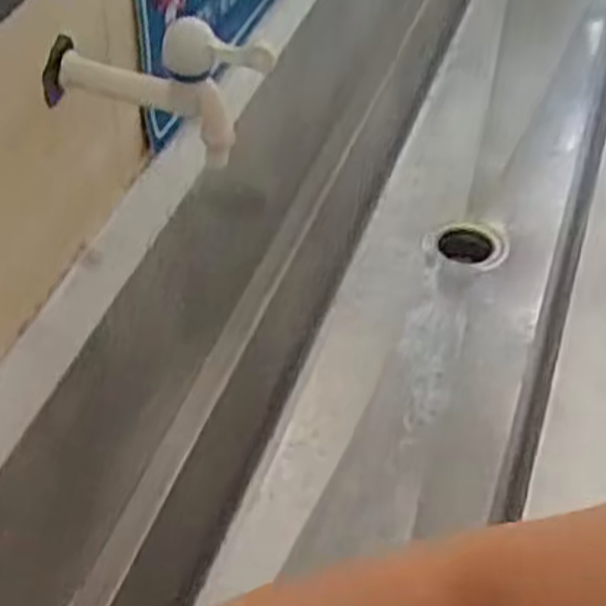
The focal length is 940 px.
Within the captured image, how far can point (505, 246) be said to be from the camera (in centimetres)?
149.1

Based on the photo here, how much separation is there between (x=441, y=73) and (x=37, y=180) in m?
1.135

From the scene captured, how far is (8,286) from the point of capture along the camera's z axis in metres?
0.795

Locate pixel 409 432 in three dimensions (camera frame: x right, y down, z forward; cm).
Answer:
(13.2, 16.4, 119.5)

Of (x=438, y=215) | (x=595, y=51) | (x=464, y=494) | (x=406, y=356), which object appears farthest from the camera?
(x=595, y=51)

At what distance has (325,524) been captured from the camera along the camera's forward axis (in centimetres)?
109.7

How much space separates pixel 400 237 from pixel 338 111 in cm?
24.2

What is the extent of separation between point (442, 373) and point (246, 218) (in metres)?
0.365

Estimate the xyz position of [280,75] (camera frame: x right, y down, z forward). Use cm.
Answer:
(-3.2, -29.2, 124.6)

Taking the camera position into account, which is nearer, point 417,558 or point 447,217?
point 417,558

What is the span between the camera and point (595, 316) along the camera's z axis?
100.9cm

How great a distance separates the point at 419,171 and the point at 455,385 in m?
0.427

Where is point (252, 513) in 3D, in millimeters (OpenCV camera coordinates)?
(-60, 252, 1111)

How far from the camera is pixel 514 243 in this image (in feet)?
4.934

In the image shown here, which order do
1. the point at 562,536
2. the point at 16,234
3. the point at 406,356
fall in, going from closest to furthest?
1. the point at 562,536
2. the point at 16,234
3. the point at 406,356

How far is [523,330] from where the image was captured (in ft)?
4.392

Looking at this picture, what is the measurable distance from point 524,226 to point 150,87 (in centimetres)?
103.2

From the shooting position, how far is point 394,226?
1.490m

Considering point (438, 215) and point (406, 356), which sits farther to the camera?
point (438, 215)

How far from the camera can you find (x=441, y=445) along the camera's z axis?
1183mm

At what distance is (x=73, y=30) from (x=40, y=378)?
0.254 meters

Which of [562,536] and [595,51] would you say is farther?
[595,51]

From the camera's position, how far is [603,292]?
3.409 feet
